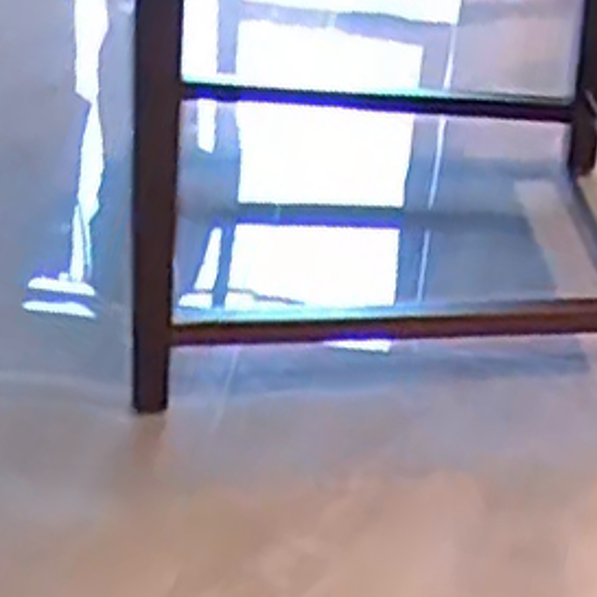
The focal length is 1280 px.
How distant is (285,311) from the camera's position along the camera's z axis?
109.5cm

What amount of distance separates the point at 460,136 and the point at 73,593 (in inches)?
30.14

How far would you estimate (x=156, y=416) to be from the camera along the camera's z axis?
1.102 metres

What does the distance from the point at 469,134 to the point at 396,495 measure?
569 millimetres

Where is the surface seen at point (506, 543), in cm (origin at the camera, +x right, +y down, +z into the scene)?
(16.3, 19.2, 100.0)

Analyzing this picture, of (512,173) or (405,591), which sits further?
(512,173)

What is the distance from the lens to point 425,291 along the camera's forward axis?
1614 millimetres

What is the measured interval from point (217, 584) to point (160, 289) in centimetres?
24.5

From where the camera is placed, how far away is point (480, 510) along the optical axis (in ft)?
3.412

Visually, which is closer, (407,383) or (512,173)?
(407,383)

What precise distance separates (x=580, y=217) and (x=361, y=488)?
0.598 m

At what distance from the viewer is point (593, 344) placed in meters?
1.199

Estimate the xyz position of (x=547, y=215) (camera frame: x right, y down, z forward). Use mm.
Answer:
(292, -97, 1481)

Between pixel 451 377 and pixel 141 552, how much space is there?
36.6 centimetres

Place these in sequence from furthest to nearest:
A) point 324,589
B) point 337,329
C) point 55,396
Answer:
point 55,396, point 337,329, point 324,589

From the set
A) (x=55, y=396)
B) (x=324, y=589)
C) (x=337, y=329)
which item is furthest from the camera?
(x=55, y=396)

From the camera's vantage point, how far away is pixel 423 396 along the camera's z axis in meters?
1.170

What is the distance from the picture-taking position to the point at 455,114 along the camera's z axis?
1.477m

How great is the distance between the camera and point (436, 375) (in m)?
1.202

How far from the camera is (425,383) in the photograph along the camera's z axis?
1.187m

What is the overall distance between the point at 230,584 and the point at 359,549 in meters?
0.112

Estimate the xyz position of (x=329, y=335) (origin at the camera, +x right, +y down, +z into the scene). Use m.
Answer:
(0.026, 0.031, 1.090)
